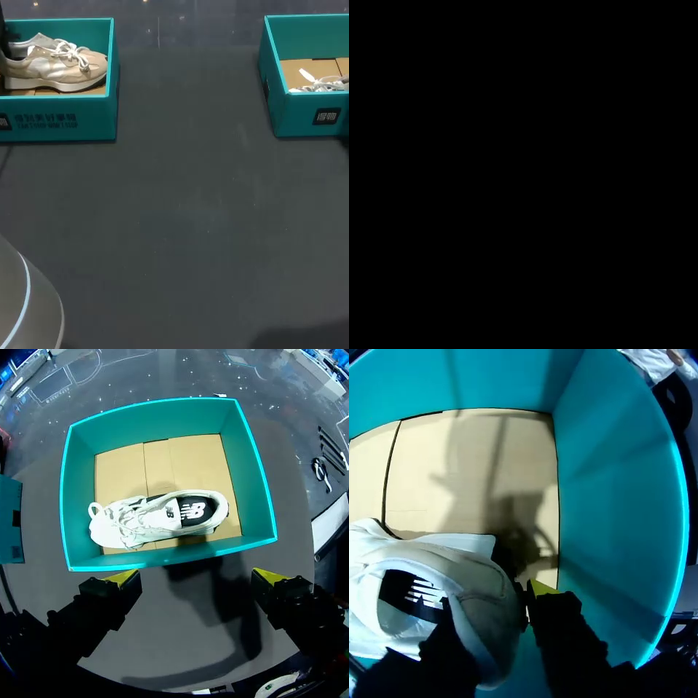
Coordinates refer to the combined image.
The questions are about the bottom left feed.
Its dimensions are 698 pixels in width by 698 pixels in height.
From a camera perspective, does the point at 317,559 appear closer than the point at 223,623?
No

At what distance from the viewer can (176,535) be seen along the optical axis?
272 millimetres

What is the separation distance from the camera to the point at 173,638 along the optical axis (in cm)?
34.3

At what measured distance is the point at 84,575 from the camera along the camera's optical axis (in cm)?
35.6

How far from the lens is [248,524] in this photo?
311 mm

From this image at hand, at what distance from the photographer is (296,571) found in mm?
348

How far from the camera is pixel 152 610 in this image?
1.146ft

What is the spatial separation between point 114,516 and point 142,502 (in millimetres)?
61

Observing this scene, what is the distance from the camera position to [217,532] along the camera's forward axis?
1.162 feet

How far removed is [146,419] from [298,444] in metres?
1.822

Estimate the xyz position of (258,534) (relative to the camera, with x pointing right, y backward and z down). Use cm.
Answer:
(16.4, -27.1, 2.2)

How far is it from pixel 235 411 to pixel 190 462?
0.169 meters

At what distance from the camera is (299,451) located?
3.763ft

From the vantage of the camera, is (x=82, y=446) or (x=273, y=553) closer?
(x=82, y=446)

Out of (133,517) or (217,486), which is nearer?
(133,517)

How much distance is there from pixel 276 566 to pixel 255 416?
62.73 inches

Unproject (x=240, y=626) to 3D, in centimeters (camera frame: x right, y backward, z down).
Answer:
(17.8, -34.1, 30.2)

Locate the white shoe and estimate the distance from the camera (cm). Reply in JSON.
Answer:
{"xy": [163, 516], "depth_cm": 26.4}
